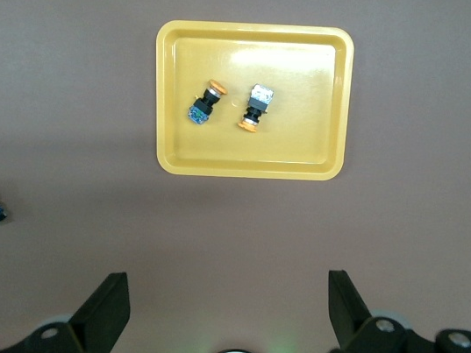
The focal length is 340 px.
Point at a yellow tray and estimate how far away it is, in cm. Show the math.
Pixel: (303, 62)
Edge pixels: (157, 96), (348, 104)
Span in pixels = √((348 − 157)² + (104 − 96)²) = 191 px
Real span ≈ 33.2 cm
Distance from the camera = focal length × real span ÷ span in pixels = 340 × 33.2 ÷ 191 = 59.1 cm
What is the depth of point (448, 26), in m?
0.58
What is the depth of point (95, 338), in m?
0.12
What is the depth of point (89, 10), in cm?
58.5
